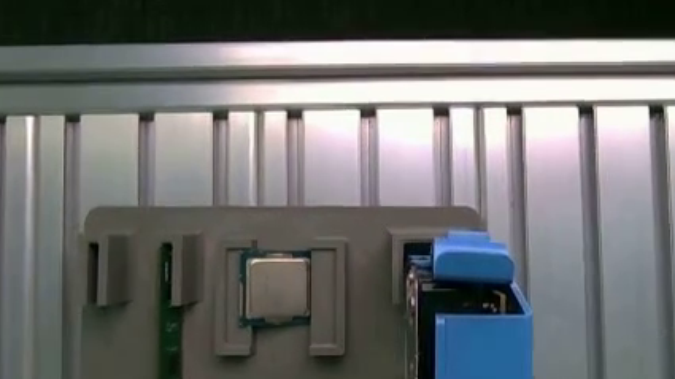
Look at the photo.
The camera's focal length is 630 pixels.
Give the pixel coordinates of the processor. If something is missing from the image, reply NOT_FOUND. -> column 278, row 284
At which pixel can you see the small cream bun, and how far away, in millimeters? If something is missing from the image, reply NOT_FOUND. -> NOT_FOUND
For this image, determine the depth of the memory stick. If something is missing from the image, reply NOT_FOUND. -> 302 millimeters
